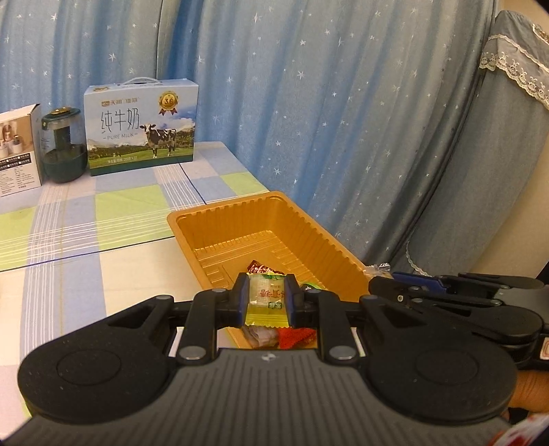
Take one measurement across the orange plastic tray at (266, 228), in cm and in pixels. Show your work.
Real span ≈ 24.8 cm
Opposite edges: (174, 235), (346, 249)
Span in the image = sqrt((346 - 174)^2 + (249 - 235)^2) = 173 px
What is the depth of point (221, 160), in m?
0.683
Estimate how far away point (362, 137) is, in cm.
99.4
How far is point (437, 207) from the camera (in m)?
1.019
